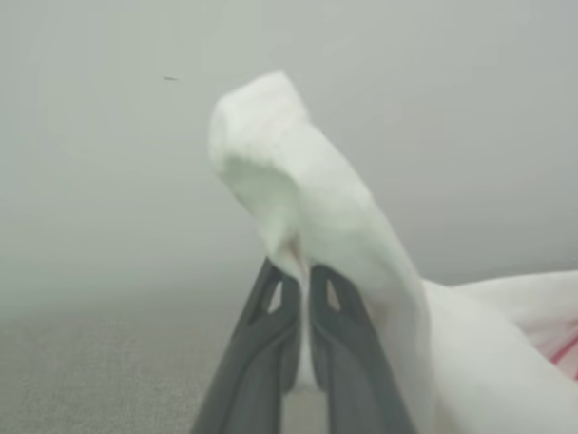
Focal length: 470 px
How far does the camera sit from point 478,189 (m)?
0.540 m or so.
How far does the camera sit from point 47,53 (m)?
0.454 m or so.
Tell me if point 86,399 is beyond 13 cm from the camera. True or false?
true
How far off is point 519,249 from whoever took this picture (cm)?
58.2 cm, roughly.
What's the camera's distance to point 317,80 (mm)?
Roughly 474 mm.
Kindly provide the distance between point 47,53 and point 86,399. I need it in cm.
32.3 cm
